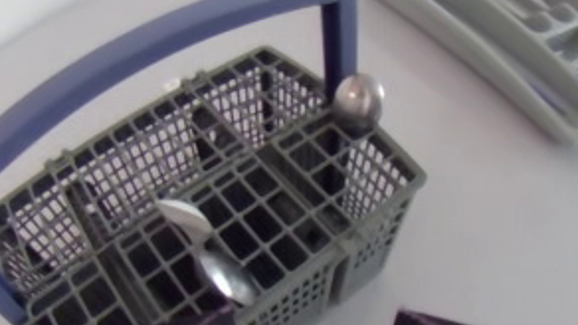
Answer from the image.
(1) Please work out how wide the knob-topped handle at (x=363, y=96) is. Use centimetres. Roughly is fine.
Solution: 3 centimetres
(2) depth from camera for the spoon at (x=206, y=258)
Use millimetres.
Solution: 184 millimetres
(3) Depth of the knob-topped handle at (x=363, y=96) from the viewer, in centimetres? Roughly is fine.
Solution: 24 centimetres
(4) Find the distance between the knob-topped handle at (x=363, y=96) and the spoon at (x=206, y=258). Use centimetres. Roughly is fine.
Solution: 12 centimetres
